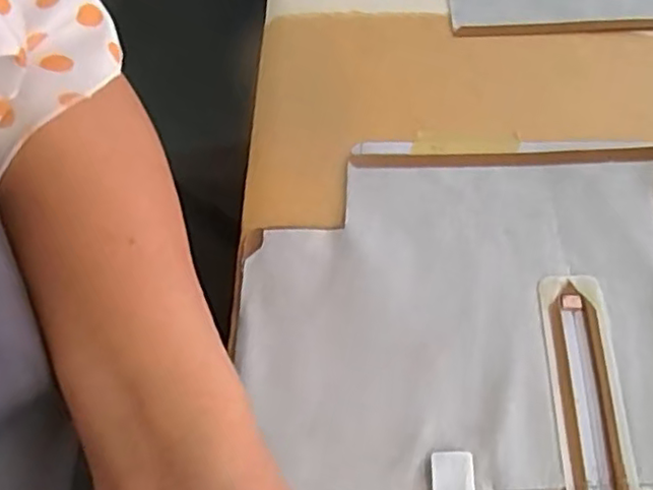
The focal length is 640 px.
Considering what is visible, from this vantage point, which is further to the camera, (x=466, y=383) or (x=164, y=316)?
(x=466, y=383)

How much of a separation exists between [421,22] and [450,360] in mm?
226

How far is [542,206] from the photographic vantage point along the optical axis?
0.35 m

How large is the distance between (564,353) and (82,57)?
0.27 meters

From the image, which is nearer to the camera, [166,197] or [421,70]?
[166,197]

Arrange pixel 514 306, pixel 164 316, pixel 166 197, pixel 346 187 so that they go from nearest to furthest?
1. pixel 164 316
2. pixel 166 197
3. pixel 514 306
4. pixel 346 187

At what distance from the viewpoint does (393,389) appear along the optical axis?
1.049ft

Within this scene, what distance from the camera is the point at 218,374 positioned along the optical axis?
0.837ft

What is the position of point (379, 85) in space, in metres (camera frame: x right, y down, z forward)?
(0.034, -0.101, 0.396)

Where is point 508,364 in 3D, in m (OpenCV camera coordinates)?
(0.092, 0.059, 0.319)

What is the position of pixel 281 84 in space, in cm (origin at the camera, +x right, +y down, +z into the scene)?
(-2.7, -10.2, 40.7)

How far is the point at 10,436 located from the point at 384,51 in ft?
0.95

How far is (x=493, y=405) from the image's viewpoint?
1.024ft

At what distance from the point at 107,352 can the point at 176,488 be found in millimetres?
58

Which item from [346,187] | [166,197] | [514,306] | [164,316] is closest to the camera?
[164,316]

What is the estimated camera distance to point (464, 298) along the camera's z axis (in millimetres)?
335

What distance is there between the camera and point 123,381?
25.2 centimetres

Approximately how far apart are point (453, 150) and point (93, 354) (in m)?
0.22

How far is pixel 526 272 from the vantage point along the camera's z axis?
13.18 inches

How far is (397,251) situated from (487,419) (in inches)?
3.83

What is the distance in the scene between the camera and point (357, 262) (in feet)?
1.15

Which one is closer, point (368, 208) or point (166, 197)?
point (166, 197)

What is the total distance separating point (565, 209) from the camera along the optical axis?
34.5 centimetres
